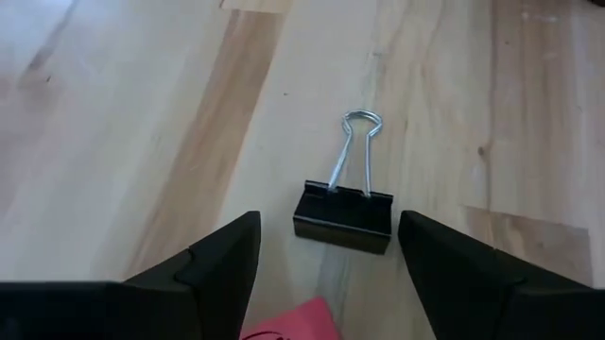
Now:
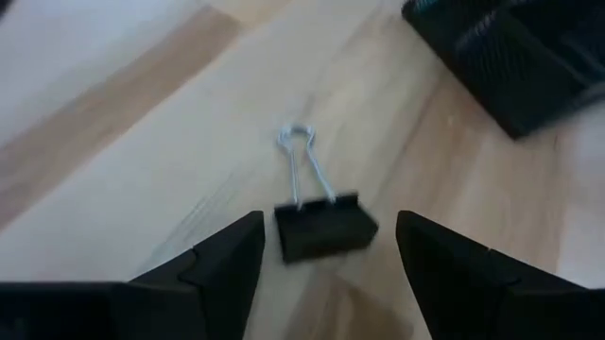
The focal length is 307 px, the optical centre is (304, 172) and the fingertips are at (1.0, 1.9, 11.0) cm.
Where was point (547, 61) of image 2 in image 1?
out of view
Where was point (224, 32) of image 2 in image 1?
[265, 31]
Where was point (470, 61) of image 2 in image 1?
out of view
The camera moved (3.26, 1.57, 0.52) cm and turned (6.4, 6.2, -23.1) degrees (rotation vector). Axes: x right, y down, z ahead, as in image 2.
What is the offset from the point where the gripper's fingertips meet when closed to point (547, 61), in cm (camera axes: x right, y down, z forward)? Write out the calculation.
In image 1: out of view, so can't triangulate
Depth by eye: about 13.5 cm
Right of the camera: about 10.9 cm
Down from the camera: about -5.0 cm
Offset = (right, down, depth) - fingertips = (10.9, -5.0, 13.5) - (1.0, 1.9, 11.0) = (9.9, -6.9, 2.5) cm
Between the fingers? no
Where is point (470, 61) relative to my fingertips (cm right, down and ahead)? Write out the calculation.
In image 1: out of view, so can't triangulate
Depth by eye: about 15.9 cm
Right of the camera = (x - centre x) * depth / focal length = (470 - 304) * 15.9 / 307 = 8.6 cm
Down from the camera = (y - centre y) * depth / focal length = (61 - 172) * 15.9 / 307 = -5.7 cm
Offset = (right, down, depth) - fingertips = (8.6, -5.7, 15.9) - (1.0, 1.9, 11.0) = (7.6, -7.6, 4.9) cm
Between the fingers? no
